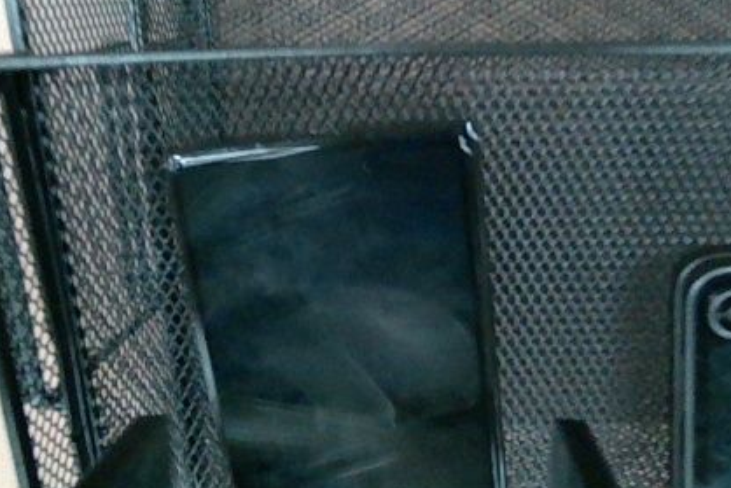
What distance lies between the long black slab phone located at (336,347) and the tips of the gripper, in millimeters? I estimate 23 mm.
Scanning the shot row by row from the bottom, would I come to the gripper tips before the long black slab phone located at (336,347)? Yes.
